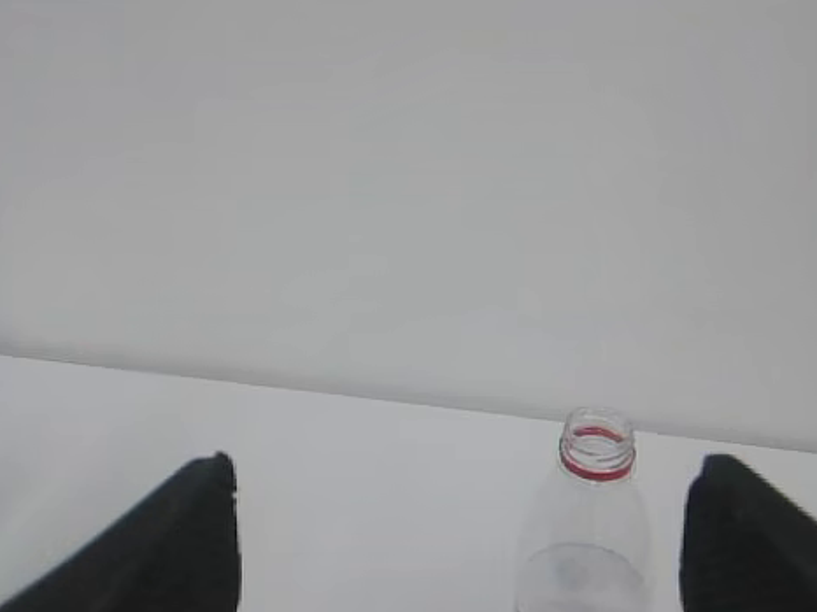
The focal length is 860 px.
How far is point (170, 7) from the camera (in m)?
0.597
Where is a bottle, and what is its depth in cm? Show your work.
Pixel: (584, 583)
Edge pixels: (516, 581), (649, 588)
Size in the image = √((649 - 516)² + (588 - 581)²) = 133 px
Real size ≈ 5.8 cm
Depth = focal length · real size / size in the image = 860 · 5.8 / 133 = 37.5 cm
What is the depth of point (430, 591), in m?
0.551
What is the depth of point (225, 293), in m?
0.722
